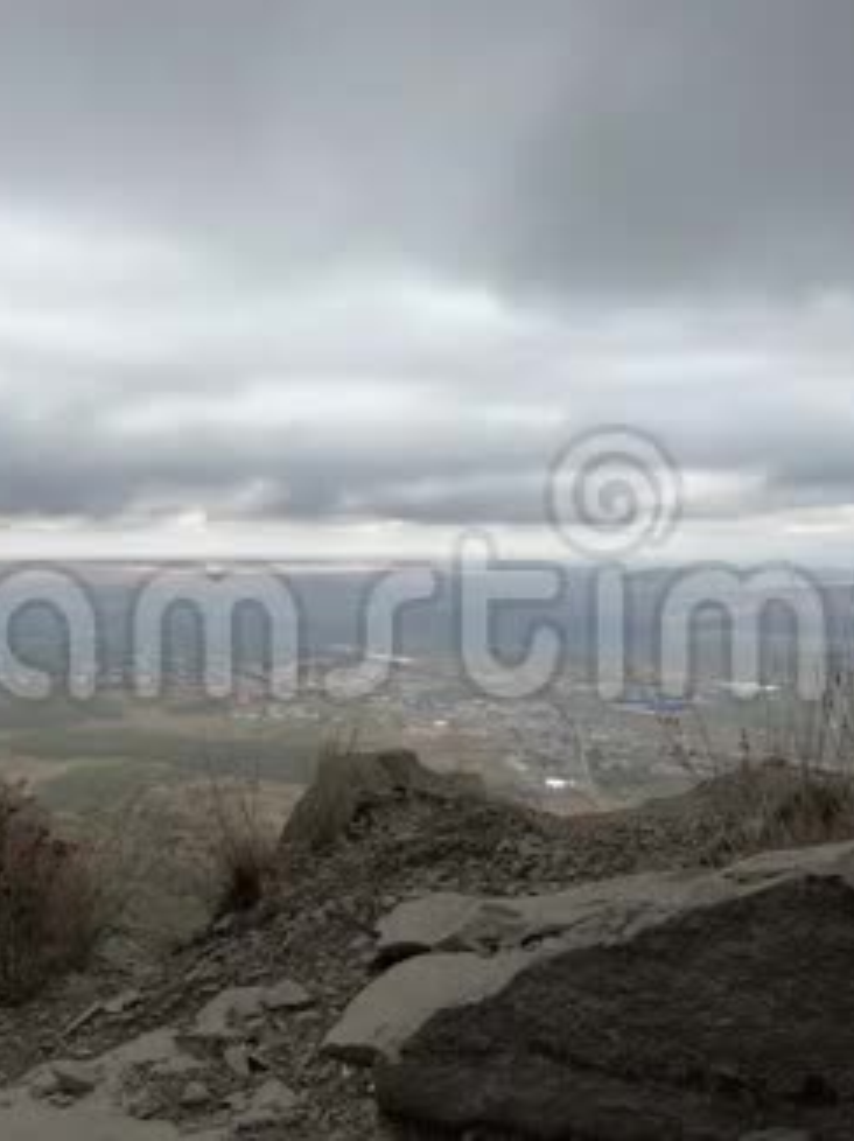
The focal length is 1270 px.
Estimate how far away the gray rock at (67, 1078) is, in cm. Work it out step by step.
Endpoints: (31, 1077), (104, 1077)
Physical size: about 20.6 cm
Size in the image = 104 - 31 = 73 px
Depth = focal length * physical size / size in the image = 1270 * 20.6 / 73 = 358.4 cm
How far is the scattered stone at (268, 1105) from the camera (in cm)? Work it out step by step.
Endpoints: (238, 1111), (303, 1111)
Physical size: about 16.5 cm
Size in the image = 303 - 238 = 65 px
Depth = focal length * physical size / size in the image = 1270 * 16.5 / 65 = 322.4 cm
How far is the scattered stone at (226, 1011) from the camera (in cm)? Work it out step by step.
Endpoints: (195, 1037), (262, 986)
Physical size: about 25.0 cm
Size in the image = sqrt((262 - 195)^2 + (1037 - 986)^2) = 84 px
Depth = focal length * physical size / size in the image = 1270 * 25.0 / 84 = 378.0 cm
